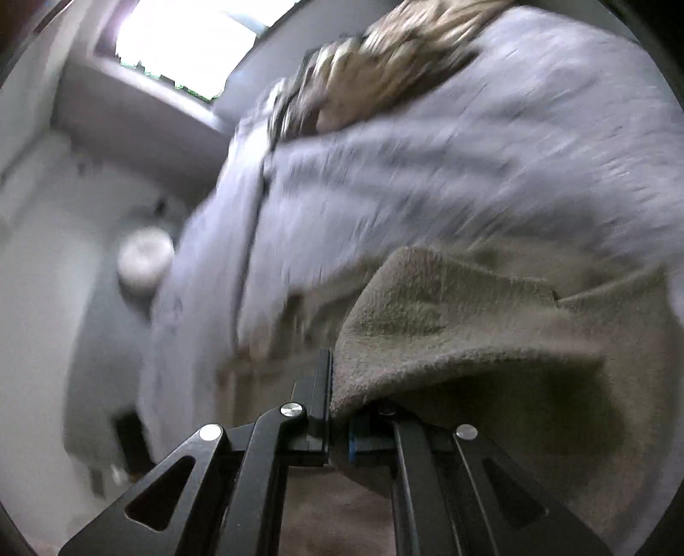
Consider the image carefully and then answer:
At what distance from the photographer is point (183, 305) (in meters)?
0.678

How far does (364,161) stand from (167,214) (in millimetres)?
1804

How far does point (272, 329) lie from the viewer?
1.149 ft

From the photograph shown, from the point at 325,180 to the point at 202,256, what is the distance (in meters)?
0.477

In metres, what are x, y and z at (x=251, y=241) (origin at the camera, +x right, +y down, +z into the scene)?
(-0.175, -0.108, 0.522)

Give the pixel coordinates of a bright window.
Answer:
[192,39]

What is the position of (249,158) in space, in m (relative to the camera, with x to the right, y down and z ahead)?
(-0.270, -0.417, 0.716)

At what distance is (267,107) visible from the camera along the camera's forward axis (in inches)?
31.16

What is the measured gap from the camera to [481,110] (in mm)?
199

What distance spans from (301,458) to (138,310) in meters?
1.519

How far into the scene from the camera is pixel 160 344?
2.831ft

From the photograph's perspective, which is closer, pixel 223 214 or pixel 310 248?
pixel 310 248

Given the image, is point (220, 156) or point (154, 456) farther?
point (220, 156)

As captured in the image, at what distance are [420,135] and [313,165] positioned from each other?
185 millimetres

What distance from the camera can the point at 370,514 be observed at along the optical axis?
159mm

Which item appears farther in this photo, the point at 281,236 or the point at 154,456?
the point at 154,456

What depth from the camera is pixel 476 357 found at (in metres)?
0.077

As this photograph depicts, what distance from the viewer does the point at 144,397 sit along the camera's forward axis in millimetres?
826
